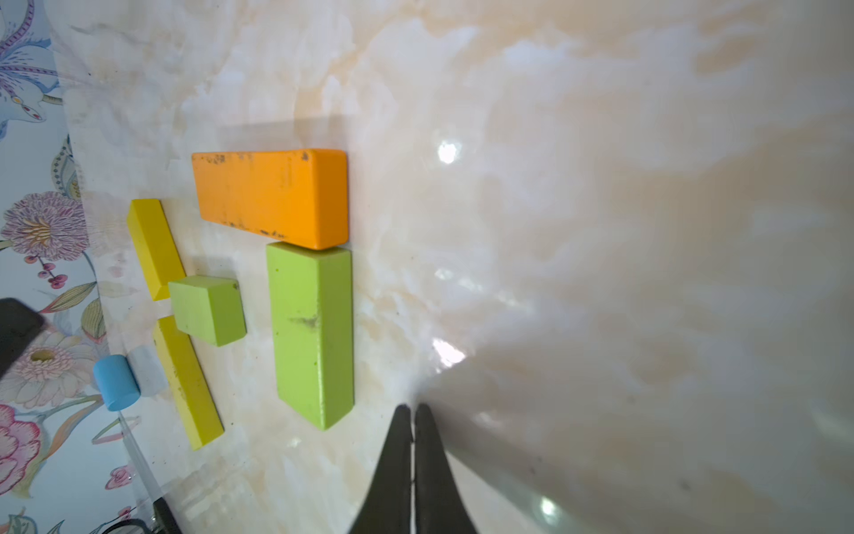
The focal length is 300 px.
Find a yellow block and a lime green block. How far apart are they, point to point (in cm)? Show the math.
Yellow block: at (203, 425), depth ~ 20.5 cm
Lime green block: at (309, 275), depth ~ 9.3 cm
Difference in the image plane ~ 15.3 cm
Depth difference = 20.5 - 9.3 = 11.2 cm
Straight-line distance = sqrt(difference in the image plane**2 + depth difference**2) = sqrt(15.3**2 + 11.2**2) = 19.0 cm
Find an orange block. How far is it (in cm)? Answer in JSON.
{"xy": [277, 195], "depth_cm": 9.7}
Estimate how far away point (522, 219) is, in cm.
6.9
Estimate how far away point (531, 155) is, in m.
0.065
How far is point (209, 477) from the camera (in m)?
0.247
